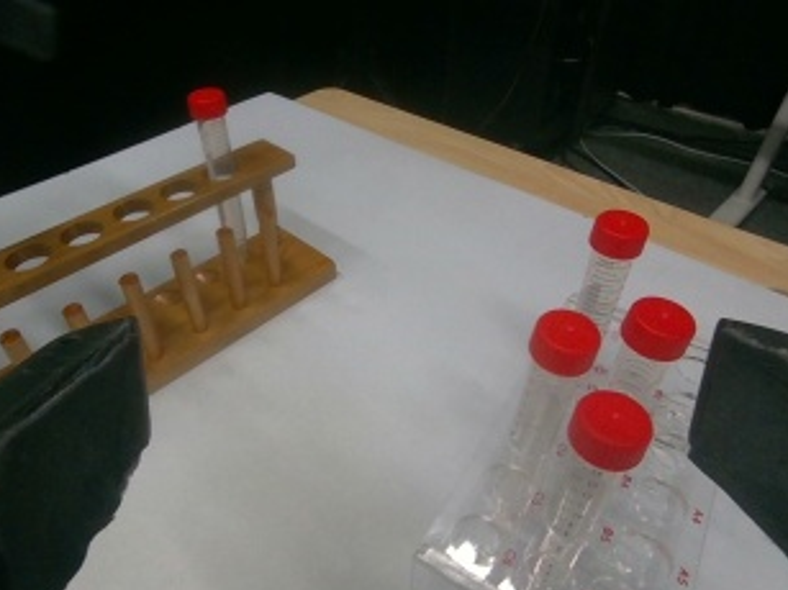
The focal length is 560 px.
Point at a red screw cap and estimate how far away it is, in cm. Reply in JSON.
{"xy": [609, 429], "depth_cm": 15.0}
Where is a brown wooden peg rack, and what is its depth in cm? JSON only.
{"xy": [224, 293], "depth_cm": 36.5}
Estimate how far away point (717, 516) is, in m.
0.263
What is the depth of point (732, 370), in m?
0.078
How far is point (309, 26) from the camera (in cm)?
131.0
